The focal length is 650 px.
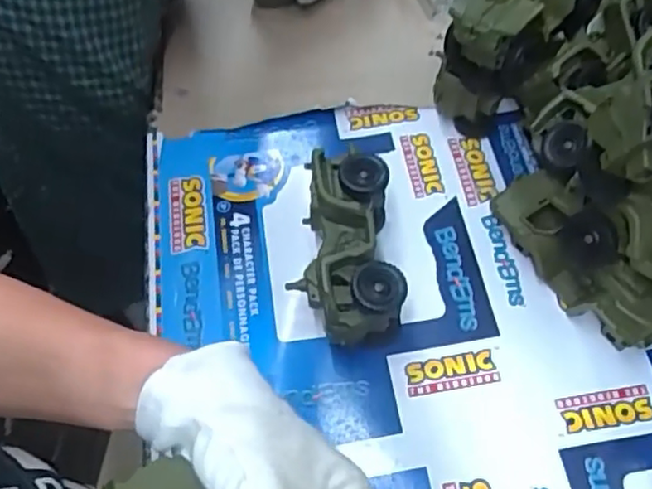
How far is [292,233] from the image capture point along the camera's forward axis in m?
0.615

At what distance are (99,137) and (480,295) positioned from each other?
1.507 feet

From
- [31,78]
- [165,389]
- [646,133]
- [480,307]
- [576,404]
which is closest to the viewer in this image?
[165,389]

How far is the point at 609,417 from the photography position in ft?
1.717

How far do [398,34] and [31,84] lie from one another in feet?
1.358

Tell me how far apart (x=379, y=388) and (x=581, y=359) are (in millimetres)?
176

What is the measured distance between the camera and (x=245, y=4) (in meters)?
0.797

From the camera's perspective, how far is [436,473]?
507mm

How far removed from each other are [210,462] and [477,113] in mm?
483

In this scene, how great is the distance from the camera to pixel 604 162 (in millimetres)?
450

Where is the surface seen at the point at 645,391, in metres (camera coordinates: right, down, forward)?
(0.266, 0.122, 0.530)

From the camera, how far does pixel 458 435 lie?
524mm

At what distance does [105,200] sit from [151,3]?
0.852 feet

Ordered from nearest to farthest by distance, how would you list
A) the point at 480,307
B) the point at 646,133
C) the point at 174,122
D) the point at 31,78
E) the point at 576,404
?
the point at 646,133 < the point at 576,404 < the point at 480,307 < the point at 31,78 < the point at 174,122

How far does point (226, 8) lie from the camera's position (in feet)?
2.607

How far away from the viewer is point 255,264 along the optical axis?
61.2 cm

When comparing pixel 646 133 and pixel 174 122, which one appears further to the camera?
pixel 174 122

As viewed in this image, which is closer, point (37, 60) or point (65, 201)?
point (37, 60)

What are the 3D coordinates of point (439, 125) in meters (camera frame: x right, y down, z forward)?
(0.121, -0.127, 0.686)

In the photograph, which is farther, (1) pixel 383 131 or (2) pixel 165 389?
(1) pixel 383 131

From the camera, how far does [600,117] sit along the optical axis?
44.2cm

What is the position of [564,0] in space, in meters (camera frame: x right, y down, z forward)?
(0.225, -0.230, 0.604)

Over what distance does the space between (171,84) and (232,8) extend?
125 mm
